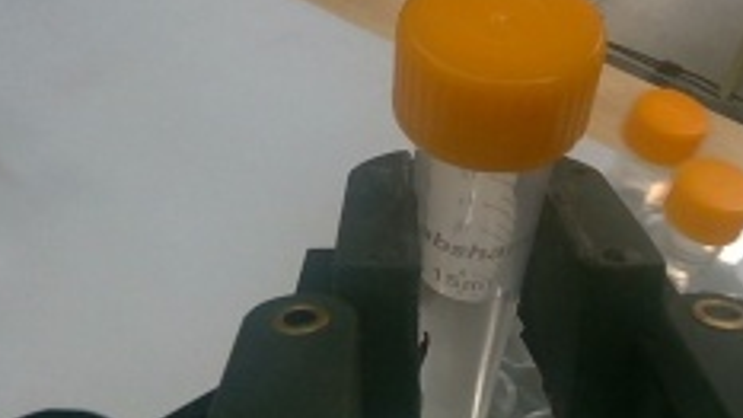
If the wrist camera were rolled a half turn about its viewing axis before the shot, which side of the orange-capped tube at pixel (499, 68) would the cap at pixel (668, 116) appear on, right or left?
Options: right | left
left
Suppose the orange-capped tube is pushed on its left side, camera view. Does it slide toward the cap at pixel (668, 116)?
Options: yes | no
yes
